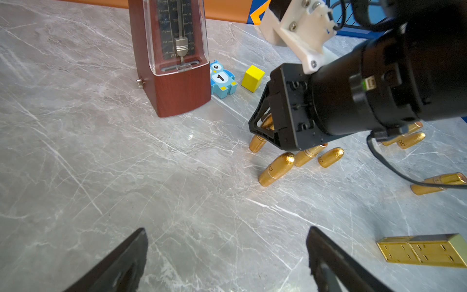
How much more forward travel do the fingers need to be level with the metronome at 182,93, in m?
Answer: 0.174m
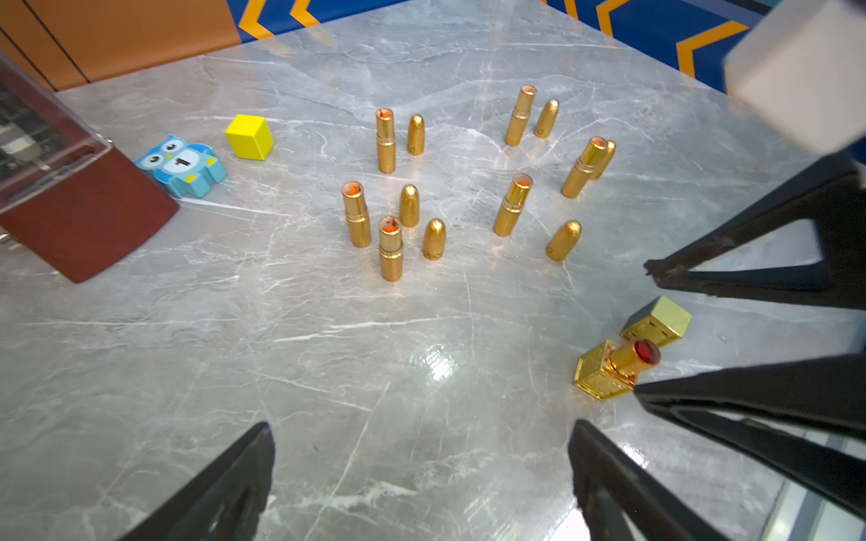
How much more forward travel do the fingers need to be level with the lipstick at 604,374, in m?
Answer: 0.082m
